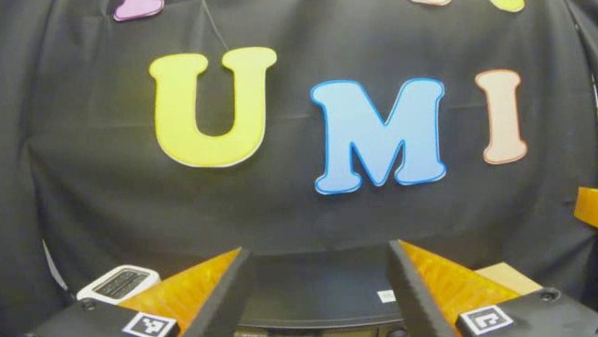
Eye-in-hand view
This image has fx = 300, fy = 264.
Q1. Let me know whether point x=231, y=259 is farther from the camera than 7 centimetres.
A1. yes

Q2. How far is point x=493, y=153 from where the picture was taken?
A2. 75.8 centimetres

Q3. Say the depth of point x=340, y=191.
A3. 77.4 centimetres

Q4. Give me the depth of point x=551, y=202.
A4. 78.2 centimetres

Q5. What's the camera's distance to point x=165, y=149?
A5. 73.7 centimetres

